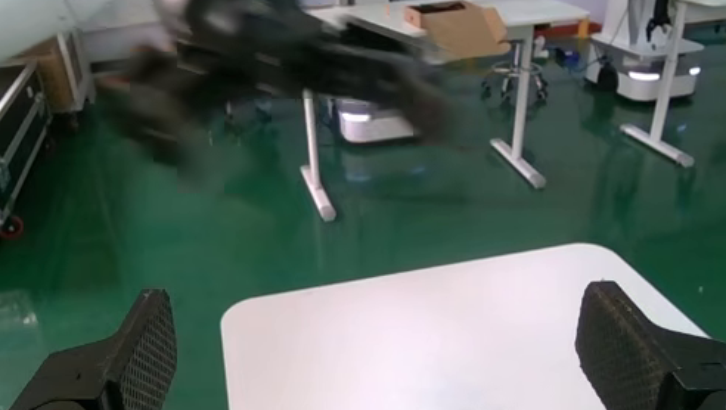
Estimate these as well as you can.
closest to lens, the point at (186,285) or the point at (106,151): the point at (186,285)
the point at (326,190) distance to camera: 2.56 m
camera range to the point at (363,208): 2.43 m
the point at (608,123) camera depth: 3.15 m
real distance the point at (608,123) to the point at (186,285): 2.16 m
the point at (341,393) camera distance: 0.71 m
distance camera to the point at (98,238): 2.25 m
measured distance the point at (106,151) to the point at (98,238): 0.82 m
